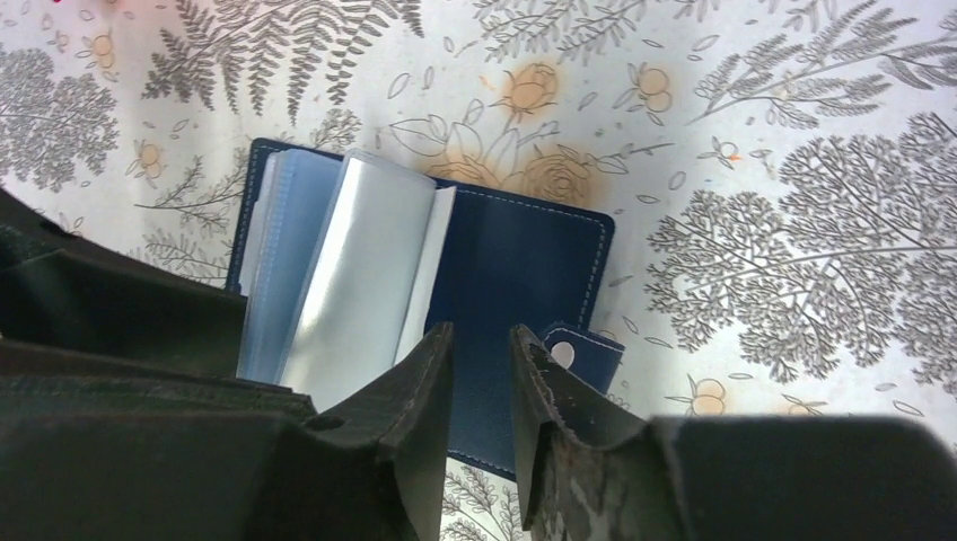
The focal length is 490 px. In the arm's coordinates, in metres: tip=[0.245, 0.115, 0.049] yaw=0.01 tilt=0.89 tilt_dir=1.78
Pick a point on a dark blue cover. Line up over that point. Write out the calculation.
Dark blue cover: pixel (526, 245)
Going straight down, the gripper lands at: (504, 323)
Offset right in the picture: about 0.008 m
Offset up in the picture: about 0.030 m
Picture right, in the arm's axes = (cos(yaw), sin(yaw)) = (cos(0.01), sin(0.01)) = (1.000, 0.010)
Picture up, in the arm's axes = (-sin(yaw), cos(yaw)) = (-0.010, 1.000)
Move = offset right * picture right + offset up * picture up = 0.008 * (1.000, 0.010) + 0.030 * (-0.010, 1.000) = (0.008, 0.030) m
Goal = tip + move = (0.245, 0.115) + (0.008, 0.030) = (0.253, 0.145) m
Length of the move = sqrt(0.008^2 + 0.030^2) = 0.031 m
Already lined up (within 0.02 m)? 0.031 >= 0.02, so no
